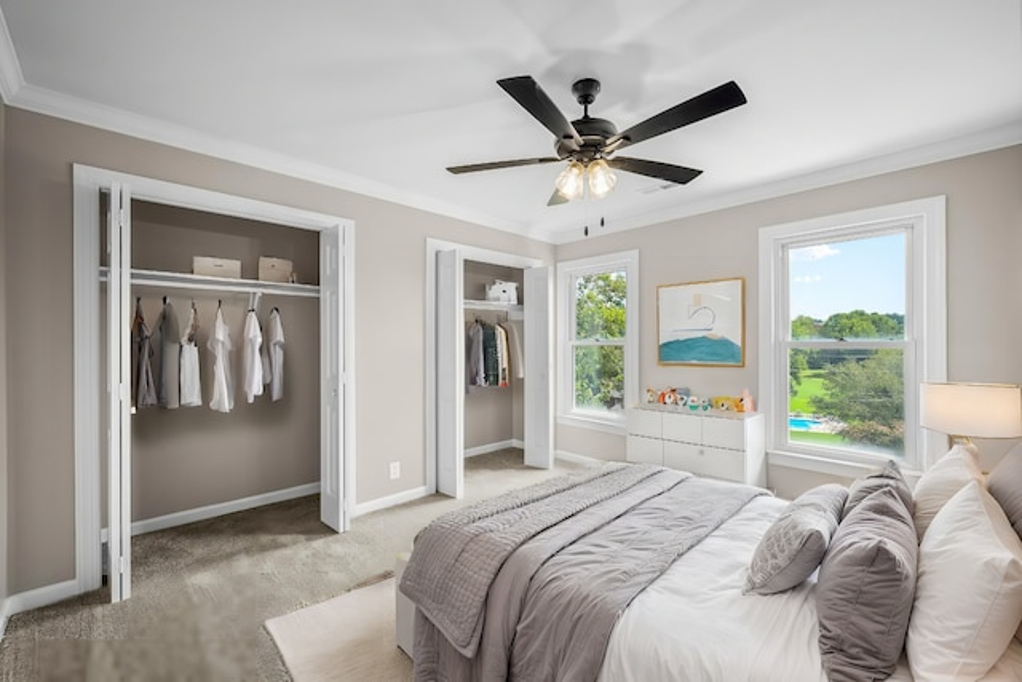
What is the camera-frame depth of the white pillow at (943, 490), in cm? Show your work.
Edge pixels: (913, 516), (978, 452)
True span across the view: about 32.9 cm
Span in pixels = sqrt((978 - 913)^2 + (516 - 452)^2) = 91 px
Focal length: about 490 px
Distance = focal length * true span / span in pixels = 490 * 32.9 / 91 = 177.2 cm
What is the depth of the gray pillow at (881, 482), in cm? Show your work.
Edge pixels: (843, 508), (914, 508)
True span across the view: about 26.7 cm
Span in pixels = 914 - 843 = 71 px
Distance = focal length * true span / span in pixels = 490 * 26.7 / 71 = 184.3 cm
